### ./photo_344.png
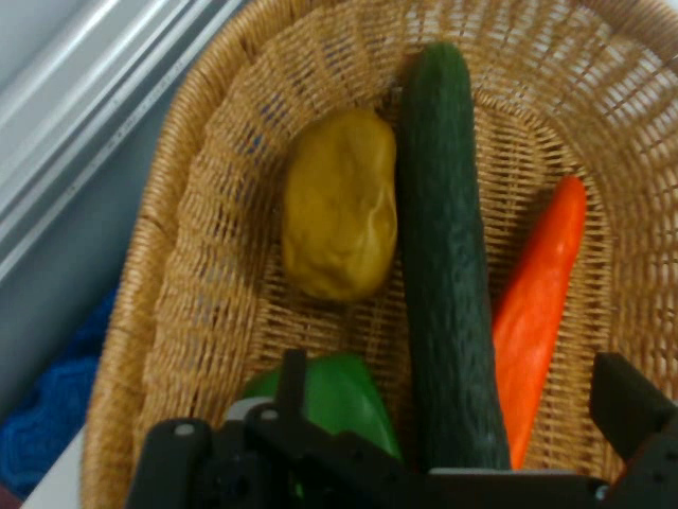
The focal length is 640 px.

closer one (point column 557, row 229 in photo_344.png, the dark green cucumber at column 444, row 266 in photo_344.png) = dark green cucumber at column 444, row 266 in photo_344.png
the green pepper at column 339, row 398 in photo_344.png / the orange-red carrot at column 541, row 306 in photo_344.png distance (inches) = 4.2
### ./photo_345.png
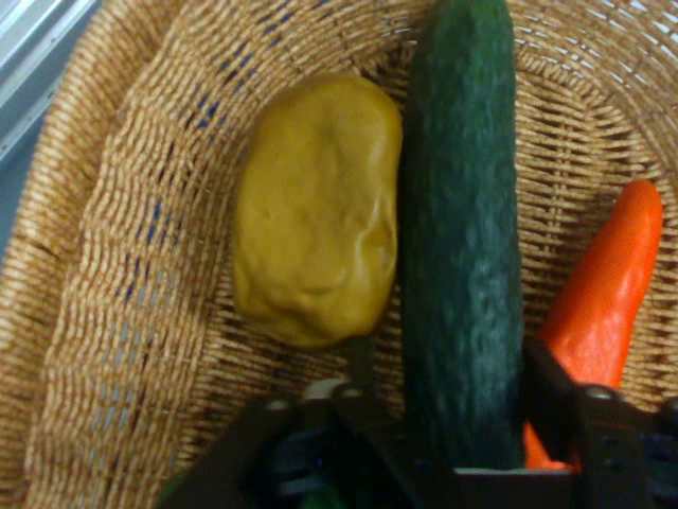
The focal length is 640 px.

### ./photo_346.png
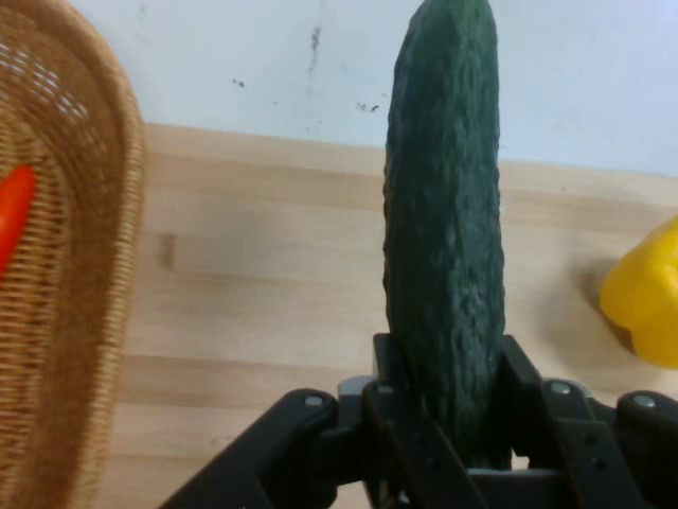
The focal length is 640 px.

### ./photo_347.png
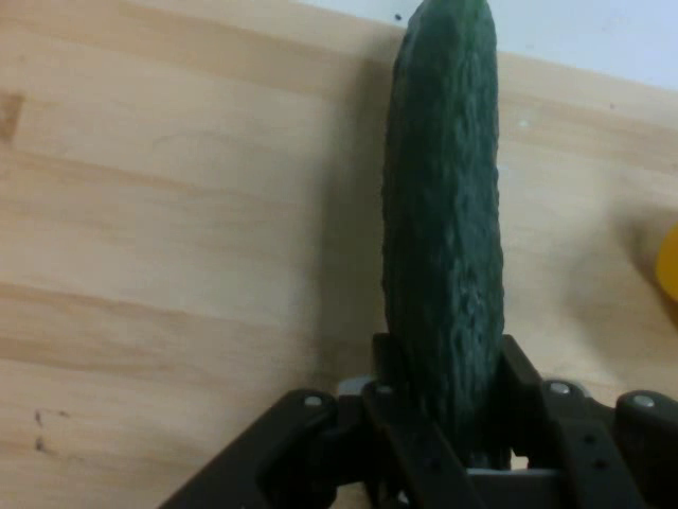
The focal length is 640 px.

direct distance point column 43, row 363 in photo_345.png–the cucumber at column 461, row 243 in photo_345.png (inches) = 5.0
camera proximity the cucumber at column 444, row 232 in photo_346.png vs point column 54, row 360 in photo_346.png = cucumber at column 444, row 232 in photo_346.png
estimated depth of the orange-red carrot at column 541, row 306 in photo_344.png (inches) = 11.5
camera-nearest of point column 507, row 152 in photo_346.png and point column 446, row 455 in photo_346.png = point column 446, row 455 in photo_346.png
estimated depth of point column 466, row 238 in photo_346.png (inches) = 5.9
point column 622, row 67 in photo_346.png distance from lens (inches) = 17.9
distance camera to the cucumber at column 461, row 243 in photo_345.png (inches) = 7.4
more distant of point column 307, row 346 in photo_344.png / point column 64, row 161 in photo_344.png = point column 64, row 161 in photo_344.png
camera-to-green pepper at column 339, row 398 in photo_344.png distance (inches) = 9.7
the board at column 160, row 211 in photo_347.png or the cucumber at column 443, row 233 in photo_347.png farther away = board
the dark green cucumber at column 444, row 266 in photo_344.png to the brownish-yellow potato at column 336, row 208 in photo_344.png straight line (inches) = 2.1
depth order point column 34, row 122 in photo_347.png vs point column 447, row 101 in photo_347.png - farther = point column 34, row 122 in photo_347.png
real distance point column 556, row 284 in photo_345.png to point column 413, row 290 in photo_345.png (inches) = 3.0
